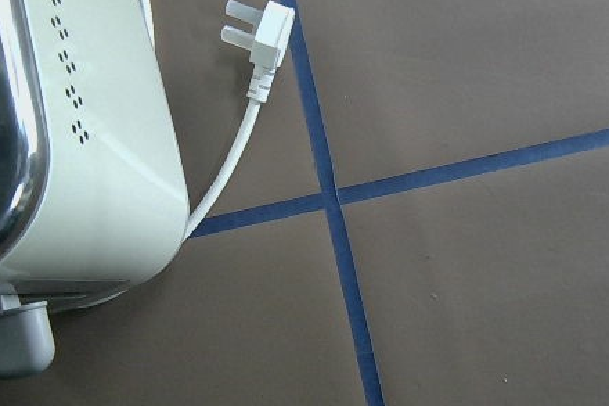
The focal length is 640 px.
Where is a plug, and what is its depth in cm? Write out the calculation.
Position in the image: (267, 39)
Endpoints: (226, 42), (283, 56)
Size in the image = sqrt((283 - 226)**2 + (56 - 42)**2) = 59 px
Physical size ~ 3.4 cm
Depth = focal length * physical size / size in the image = 640 * 3.4 / 59 = 36.9 cm
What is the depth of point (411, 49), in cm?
38.5
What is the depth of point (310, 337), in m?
0.379
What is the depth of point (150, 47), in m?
0.362
